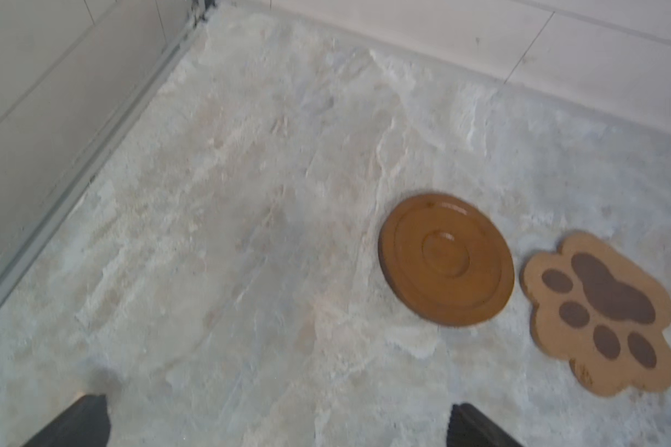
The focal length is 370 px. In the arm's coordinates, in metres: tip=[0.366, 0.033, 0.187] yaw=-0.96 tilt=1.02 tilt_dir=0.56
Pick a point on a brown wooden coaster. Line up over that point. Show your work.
Brown wooden coaster: pixel (448, 269)
Spot straight below the gripper: (264, 426)
Error right in the image ~ 0.151 m
Error up in the image ~ 0.103 m
Image right, in the arm's axes = (cos(yaw), sin(yaw)) = (cos(-0.96), sin(-0.96)) = (0.574, -0.819)
Image up, in the arm's axes = (-sin(yaw), cos(yaw)) = (0.819, 0.574)
Move = error right * image right + error up * image up = 0.151 * (0.574, -0.819) + 0.103 * (0.819, 0.574) = (0.171, -0.065) m
Goal = tip + move = (0.366, 0.033) + (0.171, -0.065) = (0.537, -0.032) m
Length of the move = sqrt(0.171**2 + (-0.065)**2) = 0.183 m
Lined up already (within 0.02 m)? 0.183 >= 0.02, so no
